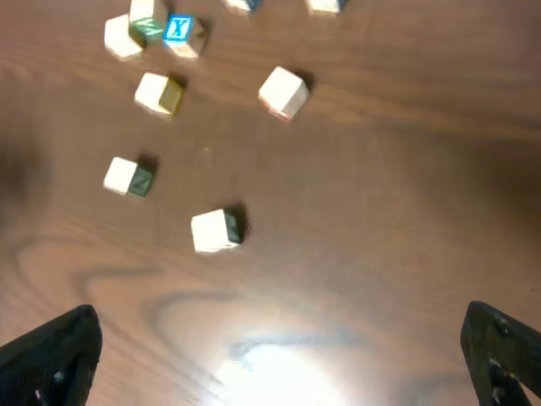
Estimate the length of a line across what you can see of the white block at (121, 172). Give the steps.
Actual span ~ 3.2 cm
Edge pixels: (114, 190), (126, 160)
Span in the image = sqrt((126 - 114)**2 + (190 - 160)**2) = 32 px
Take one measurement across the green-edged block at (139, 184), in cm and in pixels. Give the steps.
Actual span ~ 2.7 cm
Edge pixels: (135, 194), (147, 170)
Span in the image = sqrt((147 - 135)**2 + (194 - 170)**2) = 27 px
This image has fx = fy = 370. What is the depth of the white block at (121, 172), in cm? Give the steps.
Depth = focal length * actual span / span in the image = 370 * 3.2 / 32 = 37.0 cm
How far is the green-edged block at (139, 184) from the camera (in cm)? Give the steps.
Depth = focal length * actual span / span in the image = 370 * 2.7 / 27 = 37.0 cm
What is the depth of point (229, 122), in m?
0.369
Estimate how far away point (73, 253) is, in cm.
39.4
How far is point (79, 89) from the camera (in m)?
0.441
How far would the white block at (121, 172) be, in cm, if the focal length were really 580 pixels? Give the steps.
Depth = focal length * actual span / span in the image = 580 * 3.2 / 32 = 58.0 cm
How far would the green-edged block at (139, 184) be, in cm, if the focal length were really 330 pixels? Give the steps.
Depth = focal length * actual span / span in the image = 330 * 2.7 / 27 = 33.0 cm
